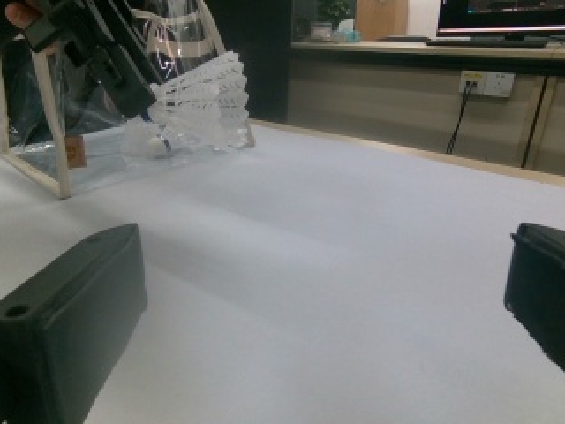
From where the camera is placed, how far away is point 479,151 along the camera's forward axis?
4.132 ft

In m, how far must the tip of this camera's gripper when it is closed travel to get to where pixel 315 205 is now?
0.238

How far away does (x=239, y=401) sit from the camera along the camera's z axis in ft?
0.553

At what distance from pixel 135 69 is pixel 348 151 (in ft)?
1.004

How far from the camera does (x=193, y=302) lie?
0.754 feet

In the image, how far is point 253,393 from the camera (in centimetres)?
17.2

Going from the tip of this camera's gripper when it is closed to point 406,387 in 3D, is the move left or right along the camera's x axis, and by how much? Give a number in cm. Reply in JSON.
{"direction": "right", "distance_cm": 4.5}

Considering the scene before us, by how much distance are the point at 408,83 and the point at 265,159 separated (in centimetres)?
105.1

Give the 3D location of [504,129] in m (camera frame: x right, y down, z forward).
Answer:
(0.702, -0.260, 1.193)

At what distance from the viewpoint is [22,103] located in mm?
417

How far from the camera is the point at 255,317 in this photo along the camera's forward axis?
218 millimetres

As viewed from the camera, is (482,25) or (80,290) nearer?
(80,290)

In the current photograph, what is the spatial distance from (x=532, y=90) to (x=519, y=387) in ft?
3.995

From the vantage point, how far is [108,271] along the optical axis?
7.0 centimetres

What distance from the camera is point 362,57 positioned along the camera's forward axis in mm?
1411

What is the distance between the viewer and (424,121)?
1339mm

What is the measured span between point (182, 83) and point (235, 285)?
0.418 ft

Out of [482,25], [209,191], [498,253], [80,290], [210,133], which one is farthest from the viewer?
[482,25]

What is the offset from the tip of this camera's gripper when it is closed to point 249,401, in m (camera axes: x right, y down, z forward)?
(-0.025, 0.077, 0.056)

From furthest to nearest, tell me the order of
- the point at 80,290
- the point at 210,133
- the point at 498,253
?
the point at 498,253 > the point at 210,133 > the point at 80,290

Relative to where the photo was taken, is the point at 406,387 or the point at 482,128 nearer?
the point at 406,387

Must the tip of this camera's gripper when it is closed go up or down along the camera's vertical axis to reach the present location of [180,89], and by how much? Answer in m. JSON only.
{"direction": "up", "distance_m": 0.080}

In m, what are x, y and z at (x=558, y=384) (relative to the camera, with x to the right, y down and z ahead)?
(0.126, 0.078, 0.171)

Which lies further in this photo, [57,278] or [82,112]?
[82,112]

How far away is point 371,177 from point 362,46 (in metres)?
1.107

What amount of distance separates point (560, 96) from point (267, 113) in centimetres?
85.0

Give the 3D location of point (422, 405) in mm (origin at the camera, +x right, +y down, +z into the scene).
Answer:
(61, 83, 163)
